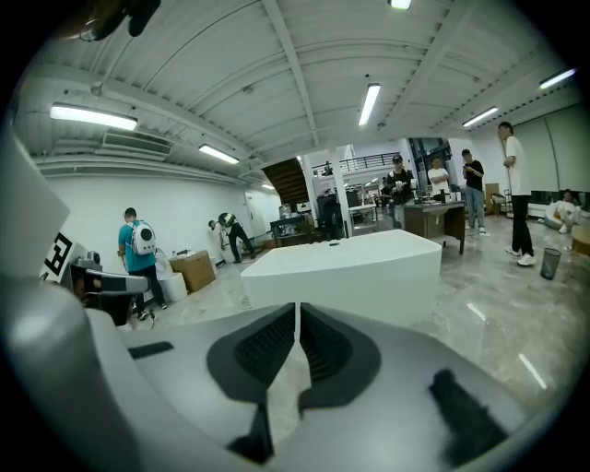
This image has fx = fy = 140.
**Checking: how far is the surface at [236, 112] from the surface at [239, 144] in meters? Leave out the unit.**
0.9

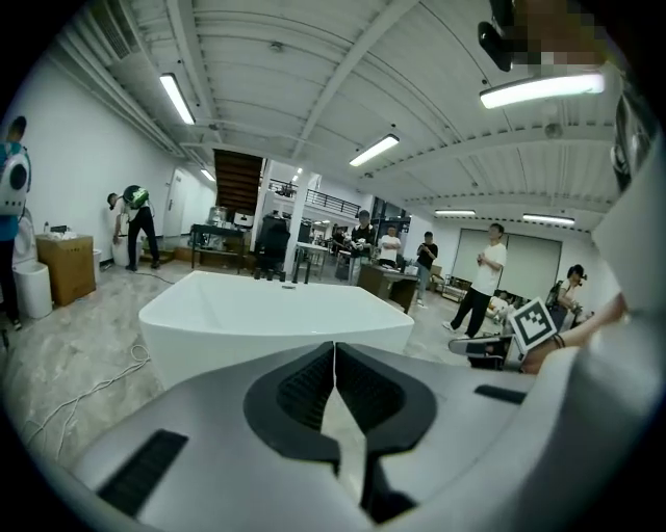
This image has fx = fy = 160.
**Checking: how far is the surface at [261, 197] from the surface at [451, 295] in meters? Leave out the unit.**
6.6

